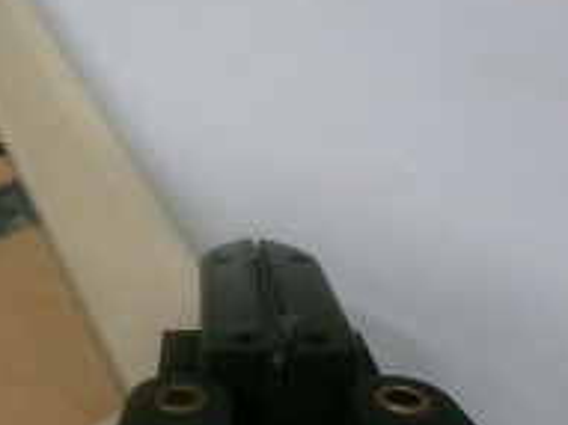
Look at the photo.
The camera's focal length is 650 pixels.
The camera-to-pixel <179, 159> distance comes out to 168 millimeters.
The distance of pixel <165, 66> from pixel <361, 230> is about 77 millimeters.
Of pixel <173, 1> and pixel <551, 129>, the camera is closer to pixel <551, 129>.
